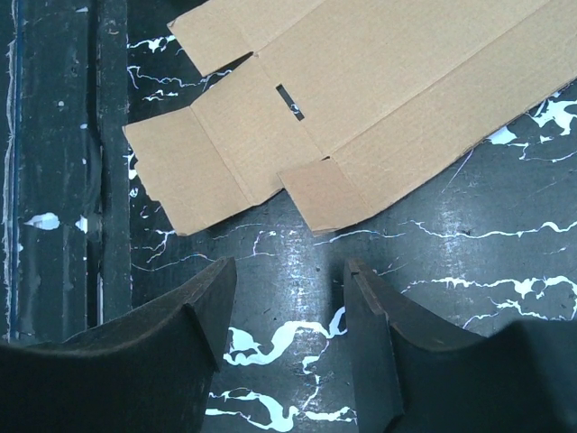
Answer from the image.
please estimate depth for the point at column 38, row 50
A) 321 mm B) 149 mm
A) 321 mm

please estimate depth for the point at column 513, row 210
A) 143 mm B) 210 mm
B) 210 mm

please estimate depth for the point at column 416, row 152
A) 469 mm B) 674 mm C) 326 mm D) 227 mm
D) 227 mm

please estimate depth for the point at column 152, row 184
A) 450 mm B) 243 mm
B) 243 mm

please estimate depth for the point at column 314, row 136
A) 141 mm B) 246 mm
B) 246 mm

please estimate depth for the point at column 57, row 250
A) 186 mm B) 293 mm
B) 293 mm

